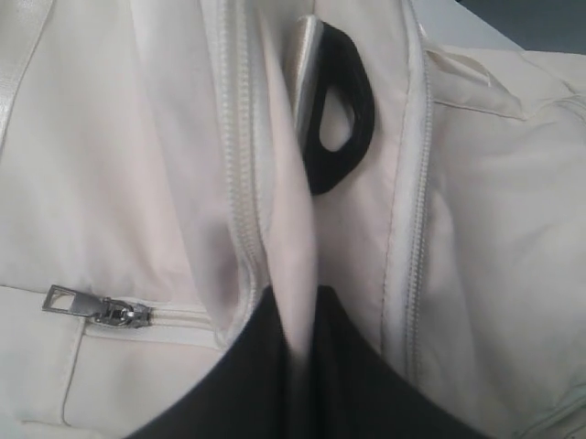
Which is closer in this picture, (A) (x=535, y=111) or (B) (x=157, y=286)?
(B) (x=157, y=286)

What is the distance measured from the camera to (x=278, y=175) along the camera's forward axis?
108mm

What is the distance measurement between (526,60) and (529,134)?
103 mm

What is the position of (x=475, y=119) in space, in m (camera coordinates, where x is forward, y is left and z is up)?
(0.346, -0.141, 0.061)

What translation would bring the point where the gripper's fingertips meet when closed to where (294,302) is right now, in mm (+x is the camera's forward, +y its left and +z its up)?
(-18, 1, 9)

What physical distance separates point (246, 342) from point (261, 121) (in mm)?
51

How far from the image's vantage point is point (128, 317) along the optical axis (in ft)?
0.582

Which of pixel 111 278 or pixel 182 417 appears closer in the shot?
pixel 182 417

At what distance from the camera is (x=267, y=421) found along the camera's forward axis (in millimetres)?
63

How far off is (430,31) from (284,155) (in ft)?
1.644

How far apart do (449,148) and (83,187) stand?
0.244 m

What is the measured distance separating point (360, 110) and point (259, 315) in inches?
2.63

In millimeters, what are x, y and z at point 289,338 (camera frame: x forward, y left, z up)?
(91, 0, -28)

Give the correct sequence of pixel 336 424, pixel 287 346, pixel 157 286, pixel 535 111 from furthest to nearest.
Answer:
pixel 535 111, pixel 157 286, pixel 287 346, pixel 336 424

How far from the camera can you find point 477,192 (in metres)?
0.318

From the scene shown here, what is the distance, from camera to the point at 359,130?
0.428 feet

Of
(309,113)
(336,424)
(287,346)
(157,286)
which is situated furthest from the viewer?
(157,286)

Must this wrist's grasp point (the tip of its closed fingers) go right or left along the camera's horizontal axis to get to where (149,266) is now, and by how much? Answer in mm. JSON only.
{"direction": "left", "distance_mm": 60}

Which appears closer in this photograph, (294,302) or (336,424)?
(336,424)

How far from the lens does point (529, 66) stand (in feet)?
1.313

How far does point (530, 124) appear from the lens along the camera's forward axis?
13.73 inches

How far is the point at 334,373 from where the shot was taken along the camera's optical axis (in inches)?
2.98

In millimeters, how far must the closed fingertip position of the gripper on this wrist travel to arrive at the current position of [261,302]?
19

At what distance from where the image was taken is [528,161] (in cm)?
33.3

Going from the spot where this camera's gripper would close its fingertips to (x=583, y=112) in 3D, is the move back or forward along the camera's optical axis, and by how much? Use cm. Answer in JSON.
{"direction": "forward", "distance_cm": 23.8}

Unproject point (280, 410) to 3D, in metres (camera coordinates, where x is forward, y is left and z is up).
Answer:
(0.065, 0.002, -0.030)

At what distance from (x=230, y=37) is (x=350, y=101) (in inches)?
1.71
